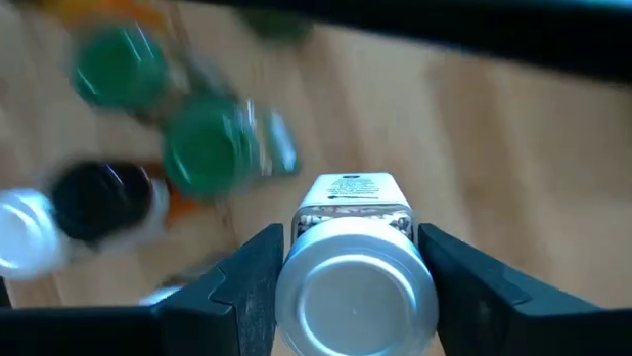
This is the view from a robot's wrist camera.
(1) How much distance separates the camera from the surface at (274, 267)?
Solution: I'd say 8.3 cm.
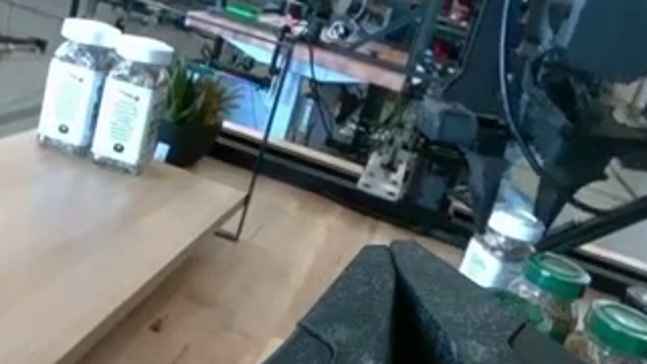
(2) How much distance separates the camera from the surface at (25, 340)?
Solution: I'd say 31.7 cm.
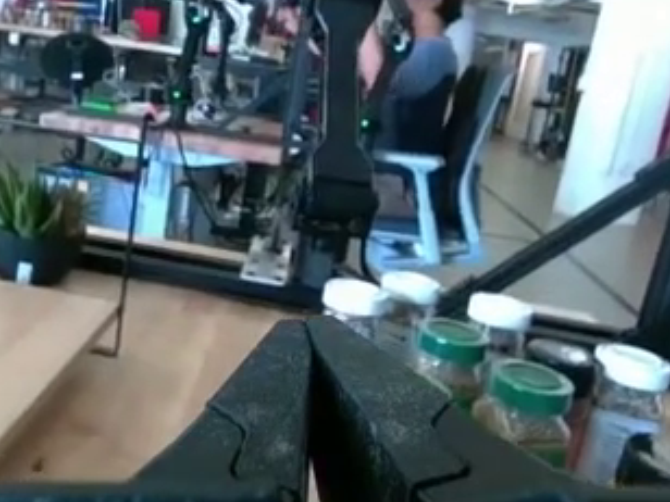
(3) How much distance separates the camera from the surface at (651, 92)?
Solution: I'd say 401.6 cm.
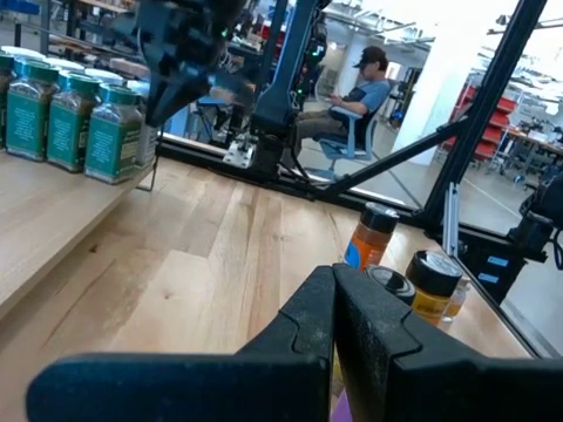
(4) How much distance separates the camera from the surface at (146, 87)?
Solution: I'd say 49.2 cm.
